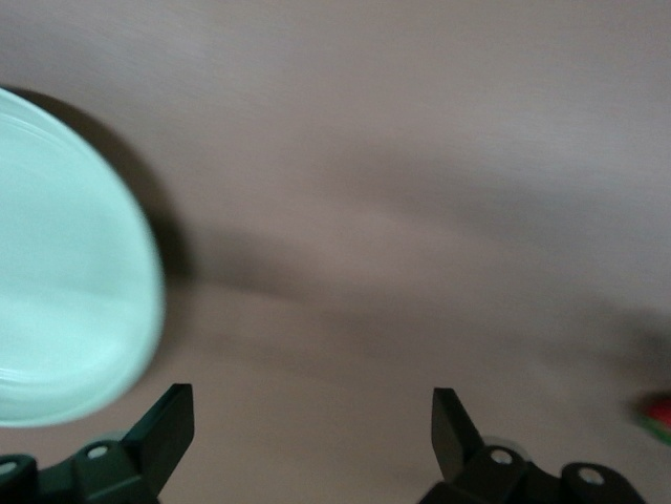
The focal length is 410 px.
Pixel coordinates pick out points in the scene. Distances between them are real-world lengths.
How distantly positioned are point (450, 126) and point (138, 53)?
165 mm

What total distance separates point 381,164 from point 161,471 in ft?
0.564

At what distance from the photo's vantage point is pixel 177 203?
0.228 metres

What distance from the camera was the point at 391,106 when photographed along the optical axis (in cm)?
21.4

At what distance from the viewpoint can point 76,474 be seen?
0.318ft

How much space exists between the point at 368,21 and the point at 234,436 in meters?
0.269

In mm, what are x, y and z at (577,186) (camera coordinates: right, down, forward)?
(135, -40, 229)

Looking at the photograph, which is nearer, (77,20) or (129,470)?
(129,470)

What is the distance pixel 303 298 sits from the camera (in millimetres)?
248

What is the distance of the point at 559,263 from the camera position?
0.801 feet

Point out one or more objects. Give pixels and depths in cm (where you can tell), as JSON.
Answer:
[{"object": "mint-green plate", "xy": [63, 284], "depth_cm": 23.7}, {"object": "strawberry", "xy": [658, 416]}]

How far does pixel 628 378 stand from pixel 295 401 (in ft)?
0.741

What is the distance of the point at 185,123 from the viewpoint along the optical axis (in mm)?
214

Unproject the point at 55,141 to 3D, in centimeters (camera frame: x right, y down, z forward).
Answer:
(-14.5, -5.9, 20.6)

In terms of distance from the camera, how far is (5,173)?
8.52 inches

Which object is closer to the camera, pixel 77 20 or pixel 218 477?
pixel 77 20

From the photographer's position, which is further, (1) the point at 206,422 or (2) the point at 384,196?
(1) the point at 206,422

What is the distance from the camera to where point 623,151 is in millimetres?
223
